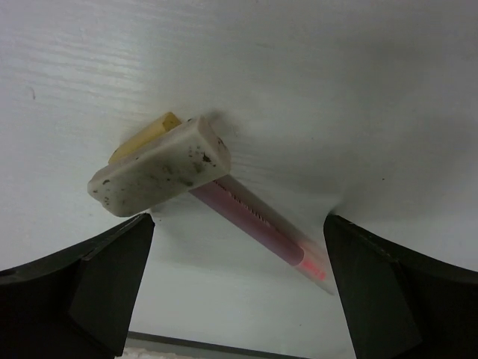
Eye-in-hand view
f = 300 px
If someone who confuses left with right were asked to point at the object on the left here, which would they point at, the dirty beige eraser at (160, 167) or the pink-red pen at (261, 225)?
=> the pink-red pen
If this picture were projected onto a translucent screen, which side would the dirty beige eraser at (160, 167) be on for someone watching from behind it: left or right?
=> right
